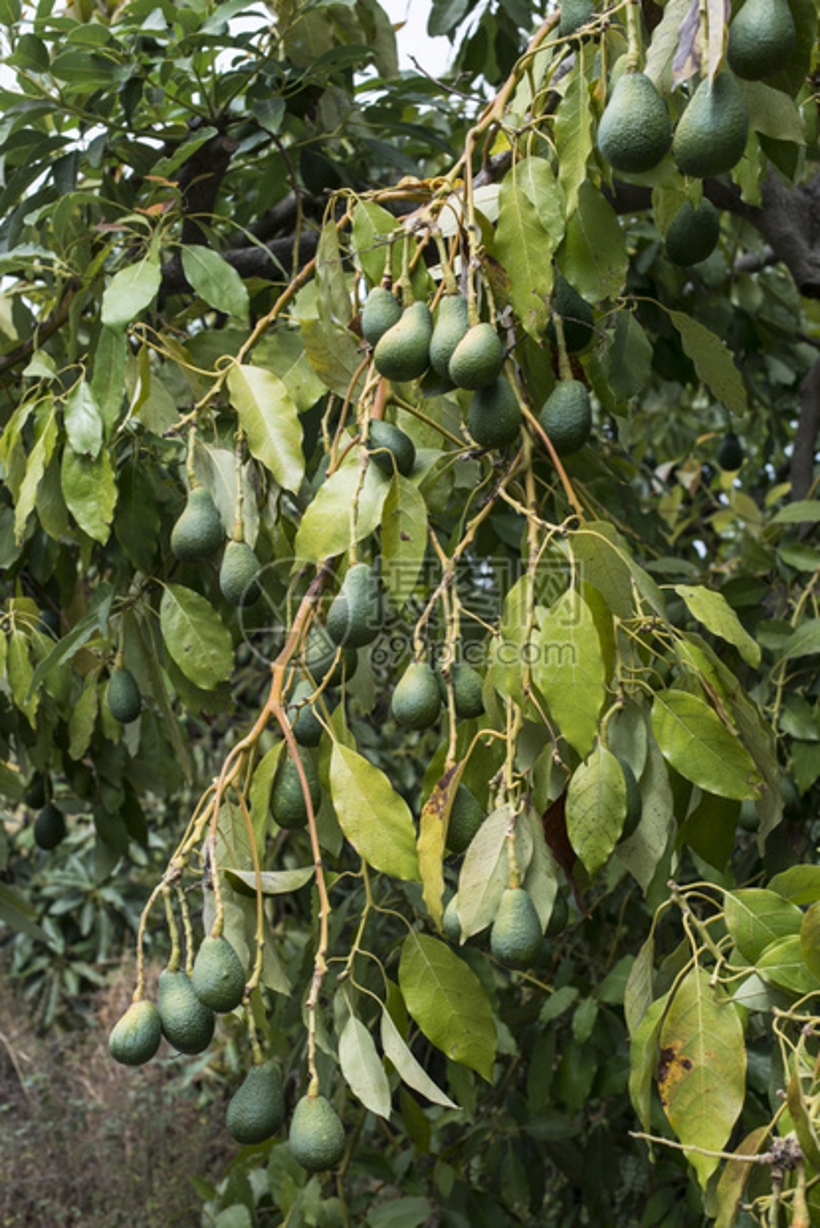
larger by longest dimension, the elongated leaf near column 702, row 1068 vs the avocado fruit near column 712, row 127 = elongated leaf
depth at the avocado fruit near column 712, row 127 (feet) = 5
